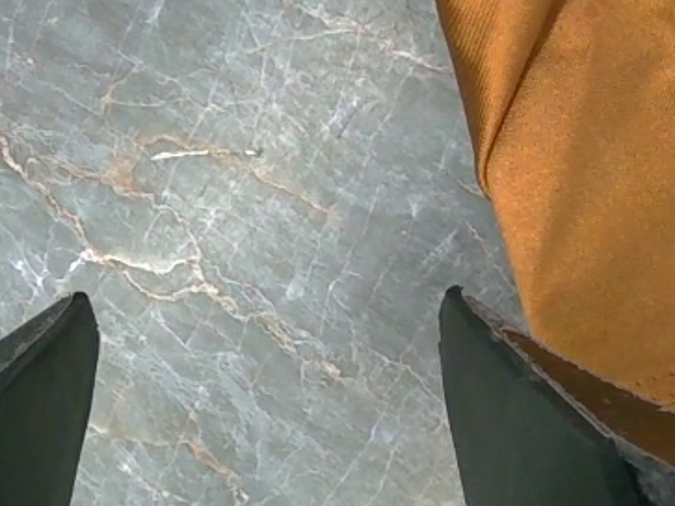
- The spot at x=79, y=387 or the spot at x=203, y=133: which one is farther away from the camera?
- The spot at x=203, y=133
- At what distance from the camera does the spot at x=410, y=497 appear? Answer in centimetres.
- 22.8 cm
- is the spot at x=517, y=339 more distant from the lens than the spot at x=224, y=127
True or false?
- False
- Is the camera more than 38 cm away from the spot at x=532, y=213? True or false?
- False
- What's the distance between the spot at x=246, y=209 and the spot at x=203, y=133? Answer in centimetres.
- 2.6 cm
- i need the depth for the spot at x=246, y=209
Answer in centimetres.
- 23.3 cm
